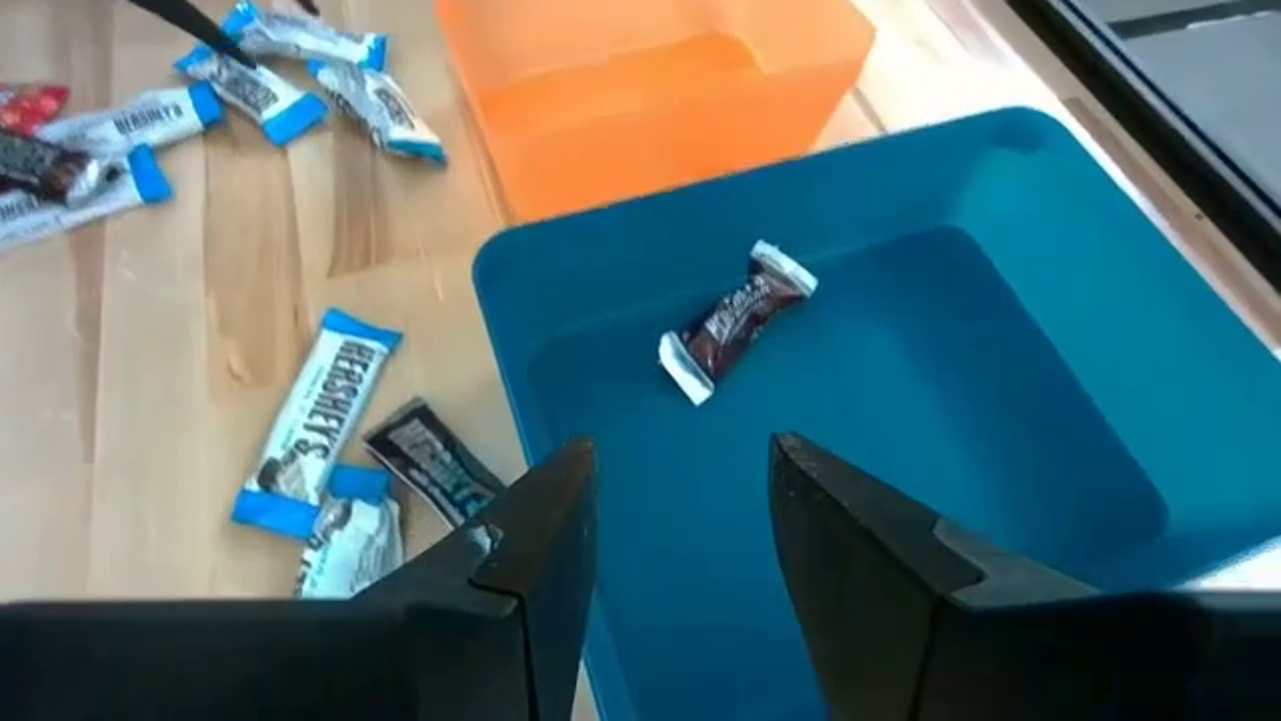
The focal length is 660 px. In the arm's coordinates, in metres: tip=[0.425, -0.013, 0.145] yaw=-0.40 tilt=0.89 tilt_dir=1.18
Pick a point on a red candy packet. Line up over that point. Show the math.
Red candy packet: pixel (33, 101)
Going straight down, the gripper lands at: (669, 616)
Offset right in the picture ~ -0.334 m
Offset up in the picture ~ 0.250 m
Picture right, in the arm's axes = (cos(yaw), sin(yaw)) = (cos(-0.40), sin(-0.40)) = (0.921, -0.389)
Picture up, in the arm's axes = (-sin(yaw), cos(yaw)) = (0.389, 0.921)
Move = offset right * picture right + offset up * picture up = -0.334 * (0.921, -0.389) + 0.250 * (0.389, 0.921) = (-0.210, 0.360) m
Target = tip + move = (0.425, -0.013) + (-0.210, 0.360) = (0.215, 0.347) m
Length of the move = sqrt((-0.210)**2 + 0.360**2) = 0.417 m
Lined up before the move (within 0.02 m)? 0.417 >= 0.02, so no
